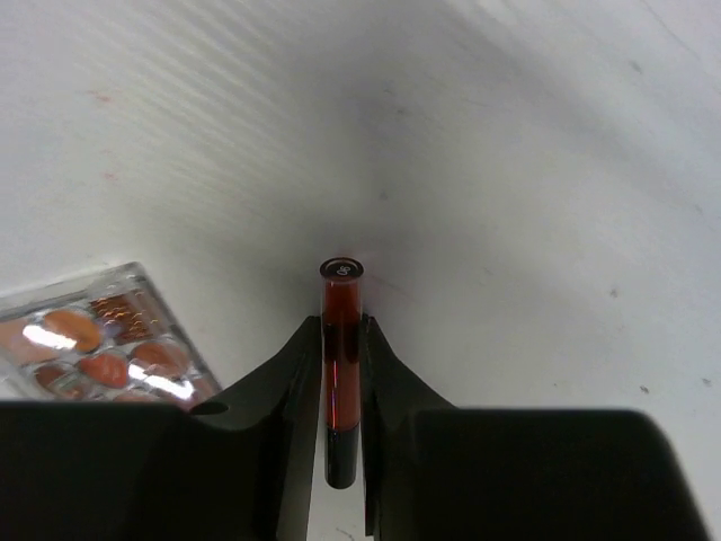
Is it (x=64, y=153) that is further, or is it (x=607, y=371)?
(x=607, y=371)

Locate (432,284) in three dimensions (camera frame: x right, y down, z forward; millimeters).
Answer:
(23, 2, 140)

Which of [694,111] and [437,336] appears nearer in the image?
[694,111]

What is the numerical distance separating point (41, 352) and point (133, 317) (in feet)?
0.141

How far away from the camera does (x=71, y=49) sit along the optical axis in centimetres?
10.4

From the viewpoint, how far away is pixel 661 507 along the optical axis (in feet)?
0.098

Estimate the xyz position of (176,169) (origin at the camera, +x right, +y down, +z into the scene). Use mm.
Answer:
(-51, -29, 120)

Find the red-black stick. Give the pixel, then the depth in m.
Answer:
(341, 299), 0.132 m

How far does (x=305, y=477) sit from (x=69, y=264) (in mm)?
102

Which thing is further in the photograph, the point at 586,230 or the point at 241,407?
the point at 586,230

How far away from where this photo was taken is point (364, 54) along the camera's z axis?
0.341ft

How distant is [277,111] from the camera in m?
0.111

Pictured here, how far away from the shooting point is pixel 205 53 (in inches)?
4.09

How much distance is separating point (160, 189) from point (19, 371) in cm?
10.3

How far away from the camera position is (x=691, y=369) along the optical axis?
0.524ft

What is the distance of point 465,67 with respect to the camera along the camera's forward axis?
0.105 m

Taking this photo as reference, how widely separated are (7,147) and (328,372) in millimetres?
112

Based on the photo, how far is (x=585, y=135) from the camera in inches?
4.47
